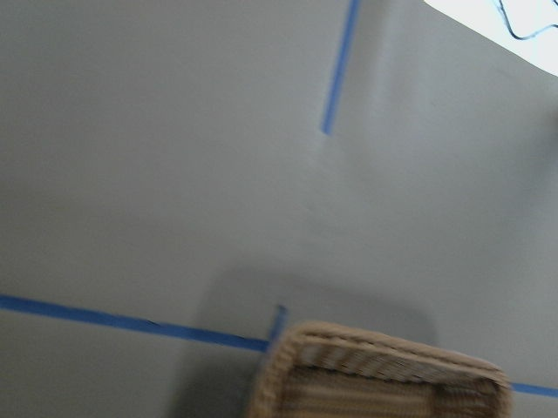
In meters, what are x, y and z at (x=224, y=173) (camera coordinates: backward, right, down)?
(-0.355, -0.048, -0.033)

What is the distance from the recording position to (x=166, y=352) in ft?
1.038

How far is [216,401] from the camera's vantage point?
0.324m

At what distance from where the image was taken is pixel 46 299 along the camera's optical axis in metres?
0.294

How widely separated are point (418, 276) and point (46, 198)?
350 millimetres

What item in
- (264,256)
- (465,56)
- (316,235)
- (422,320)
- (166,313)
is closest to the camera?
(166,313)

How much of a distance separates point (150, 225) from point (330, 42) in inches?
10.06

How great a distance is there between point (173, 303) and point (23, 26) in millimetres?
242

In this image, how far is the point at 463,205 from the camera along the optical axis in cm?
45.9

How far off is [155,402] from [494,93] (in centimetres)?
49.8

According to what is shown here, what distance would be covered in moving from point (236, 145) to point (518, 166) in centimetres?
36.0

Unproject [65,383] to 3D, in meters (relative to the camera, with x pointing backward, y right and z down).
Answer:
(-0.293, -0.155, 0.125)

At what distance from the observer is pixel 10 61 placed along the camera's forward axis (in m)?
0.300

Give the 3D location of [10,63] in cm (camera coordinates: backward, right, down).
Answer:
(-30.0, -20.1, -11.1)

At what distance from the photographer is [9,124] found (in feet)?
0.971

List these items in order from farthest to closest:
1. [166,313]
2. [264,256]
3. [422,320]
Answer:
[422,320]
[264,256]
[166,313]

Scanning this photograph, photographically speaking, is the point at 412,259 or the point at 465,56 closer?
the point at 412,259

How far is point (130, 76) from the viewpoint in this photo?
0.332m

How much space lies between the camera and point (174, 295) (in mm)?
325

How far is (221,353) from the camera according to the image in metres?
0.330

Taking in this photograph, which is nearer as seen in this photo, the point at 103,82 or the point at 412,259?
the point at 103,82

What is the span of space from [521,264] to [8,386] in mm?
525

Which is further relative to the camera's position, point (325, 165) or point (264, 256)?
point (325, 165)
